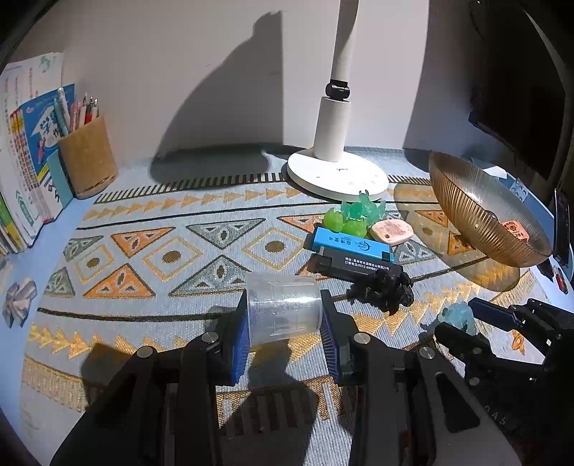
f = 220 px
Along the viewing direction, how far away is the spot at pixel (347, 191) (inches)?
10.3
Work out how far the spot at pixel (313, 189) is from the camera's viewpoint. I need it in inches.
10.7
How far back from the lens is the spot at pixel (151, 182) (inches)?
11.2
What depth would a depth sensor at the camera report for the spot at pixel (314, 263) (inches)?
7.6
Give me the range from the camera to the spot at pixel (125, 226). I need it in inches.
8.3
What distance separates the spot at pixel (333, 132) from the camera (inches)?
11.5
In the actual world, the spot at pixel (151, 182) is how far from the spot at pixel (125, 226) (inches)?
4.0
